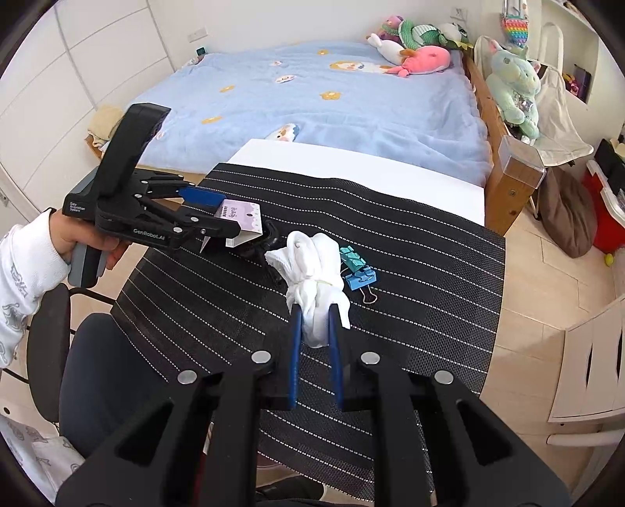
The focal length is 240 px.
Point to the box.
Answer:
(242, 215)

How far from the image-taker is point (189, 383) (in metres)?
0.06

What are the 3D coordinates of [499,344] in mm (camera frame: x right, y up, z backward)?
(593, -289, -550)

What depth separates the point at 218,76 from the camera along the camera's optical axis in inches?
40.23

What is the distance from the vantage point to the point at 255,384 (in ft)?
0.22

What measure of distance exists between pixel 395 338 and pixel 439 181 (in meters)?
0.21

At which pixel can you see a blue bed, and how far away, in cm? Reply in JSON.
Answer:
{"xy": [313, 101], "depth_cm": 60.1}

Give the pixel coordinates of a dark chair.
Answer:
(47, 357)

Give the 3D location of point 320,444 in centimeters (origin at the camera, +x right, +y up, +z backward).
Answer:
(0.6, -15.5, -14.9)

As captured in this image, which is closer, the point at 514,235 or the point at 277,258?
the point at 277,258

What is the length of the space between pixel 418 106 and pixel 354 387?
697 millimetres

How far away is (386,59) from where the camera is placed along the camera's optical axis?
81.6cm

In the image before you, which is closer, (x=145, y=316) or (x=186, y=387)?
(x=186, y=387)

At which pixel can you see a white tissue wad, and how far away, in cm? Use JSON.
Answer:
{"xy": [313, 261], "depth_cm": 13.6}

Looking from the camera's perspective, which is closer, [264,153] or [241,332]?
[241,332]

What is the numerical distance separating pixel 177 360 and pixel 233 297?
3.71 inches

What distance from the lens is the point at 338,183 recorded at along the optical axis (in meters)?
0.29

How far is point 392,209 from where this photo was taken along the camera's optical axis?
0.853ft

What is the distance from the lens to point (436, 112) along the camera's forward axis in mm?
484

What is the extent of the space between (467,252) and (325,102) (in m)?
0.59

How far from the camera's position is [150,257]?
0.934ft
